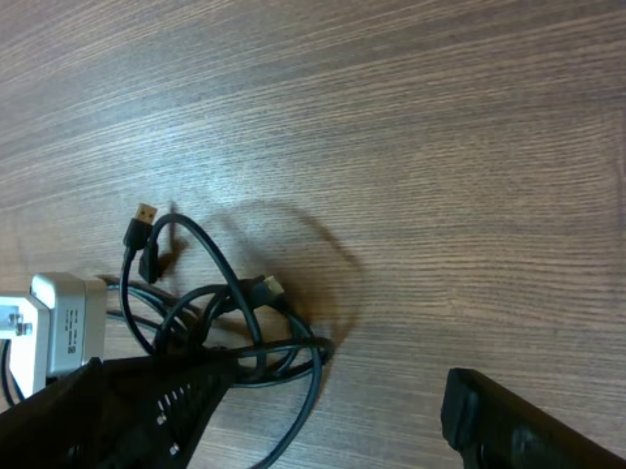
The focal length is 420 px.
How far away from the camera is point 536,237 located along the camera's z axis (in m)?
0.22

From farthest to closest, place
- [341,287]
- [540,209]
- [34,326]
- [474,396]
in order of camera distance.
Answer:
1. [341,287]
2. [540,209]
3. [34,326]
4. [474,396]

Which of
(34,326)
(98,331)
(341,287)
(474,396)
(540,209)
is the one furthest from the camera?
(341,287)

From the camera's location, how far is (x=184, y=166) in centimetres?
29.3

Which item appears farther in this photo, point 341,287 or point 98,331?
point 341,287

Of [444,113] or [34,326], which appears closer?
[34,326]

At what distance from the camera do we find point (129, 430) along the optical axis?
7.52 inches

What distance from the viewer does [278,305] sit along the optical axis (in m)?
0.26

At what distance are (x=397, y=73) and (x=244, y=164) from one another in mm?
108

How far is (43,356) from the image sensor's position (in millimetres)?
171

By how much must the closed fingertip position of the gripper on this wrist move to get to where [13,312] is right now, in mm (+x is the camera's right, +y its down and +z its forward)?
(-127, 0, 85)

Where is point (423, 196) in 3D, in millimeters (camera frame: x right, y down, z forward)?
(60, -21, 238)

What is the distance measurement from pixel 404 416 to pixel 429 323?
0.06m

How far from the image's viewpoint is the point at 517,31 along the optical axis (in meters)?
0.21

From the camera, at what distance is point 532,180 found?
0.716ft

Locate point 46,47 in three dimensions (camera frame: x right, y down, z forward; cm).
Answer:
(-22.1, -15.6, 33.2)

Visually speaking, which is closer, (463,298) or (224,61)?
(463,298)

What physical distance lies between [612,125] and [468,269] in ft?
0.30

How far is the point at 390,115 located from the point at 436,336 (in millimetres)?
127

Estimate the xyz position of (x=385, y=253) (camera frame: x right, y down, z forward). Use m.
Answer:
(0.041, 0.011, 0.249)

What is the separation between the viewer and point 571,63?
0.682 ft

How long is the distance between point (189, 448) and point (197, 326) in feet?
0.24

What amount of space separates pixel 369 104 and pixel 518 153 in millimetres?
82

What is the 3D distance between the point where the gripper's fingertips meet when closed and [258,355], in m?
0.17

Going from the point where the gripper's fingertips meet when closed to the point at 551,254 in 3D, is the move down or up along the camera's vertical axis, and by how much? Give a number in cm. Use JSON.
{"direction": "up", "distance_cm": 2.5}

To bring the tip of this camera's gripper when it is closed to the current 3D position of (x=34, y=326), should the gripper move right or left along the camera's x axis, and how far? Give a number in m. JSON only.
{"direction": "left", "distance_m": 0.110}

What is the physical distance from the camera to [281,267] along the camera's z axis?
0.27 meters
